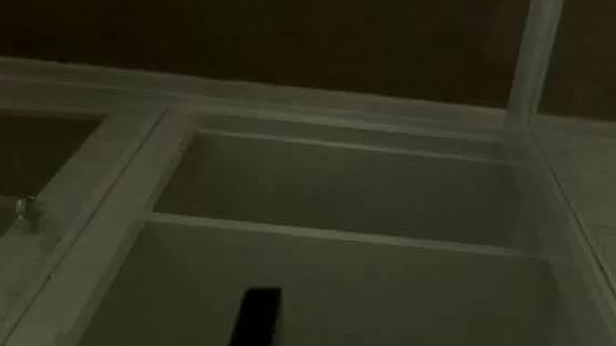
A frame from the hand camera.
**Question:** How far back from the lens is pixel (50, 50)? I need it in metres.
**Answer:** Close to 1.324 metres.

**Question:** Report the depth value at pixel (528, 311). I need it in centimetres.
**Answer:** About 95.2 centimetres.

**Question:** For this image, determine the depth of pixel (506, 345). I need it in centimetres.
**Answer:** I'd estimate 96.6 centimetres.

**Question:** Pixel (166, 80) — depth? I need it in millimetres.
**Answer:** Looks like 1314 millimetres.

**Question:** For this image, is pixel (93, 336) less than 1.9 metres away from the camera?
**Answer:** Yes.

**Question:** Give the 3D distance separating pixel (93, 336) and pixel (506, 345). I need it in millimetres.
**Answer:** That's roughly 486 millimetres.

